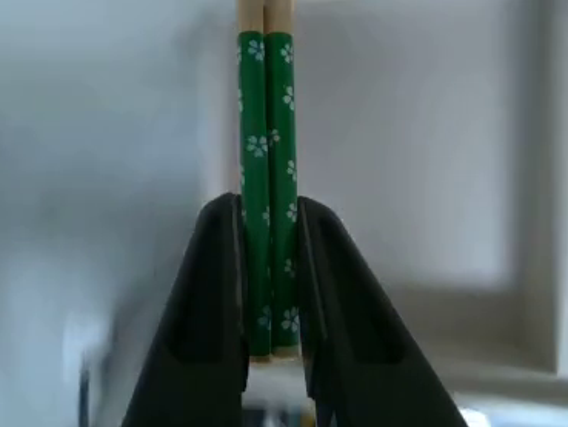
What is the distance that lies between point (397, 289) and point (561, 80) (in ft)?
0.936

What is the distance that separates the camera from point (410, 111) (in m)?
0.645

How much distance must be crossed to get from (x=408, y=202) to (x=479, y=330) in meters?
0.173

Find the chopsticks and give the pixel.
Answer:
[263, 148]

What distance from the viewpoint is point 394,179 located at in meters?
0.650

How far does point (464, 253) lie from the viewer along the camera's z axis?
2.075ft

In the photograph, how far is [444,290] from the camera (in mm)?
635

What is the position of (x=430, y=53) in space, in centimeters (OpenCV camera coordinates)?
(17.5, -19.3, 63.6)

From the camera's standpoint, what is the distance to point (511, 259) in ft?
2.047

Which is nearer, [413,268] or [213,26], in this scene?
[213,26]

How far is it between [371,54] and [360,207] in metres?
0.190

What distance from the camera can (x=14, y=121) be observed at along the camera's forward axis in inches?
31.62

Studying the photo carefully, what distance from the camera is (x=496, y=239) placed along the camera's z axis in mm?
628

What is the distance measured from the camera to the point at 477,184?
0.633 meters

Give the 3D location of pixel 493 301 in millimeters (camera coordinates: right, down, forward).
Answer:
(245, 105, 622)

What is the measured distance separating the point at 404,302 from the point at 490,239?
12.6 centimetres

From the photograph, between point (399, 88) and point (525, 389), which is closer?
point (525, 389)
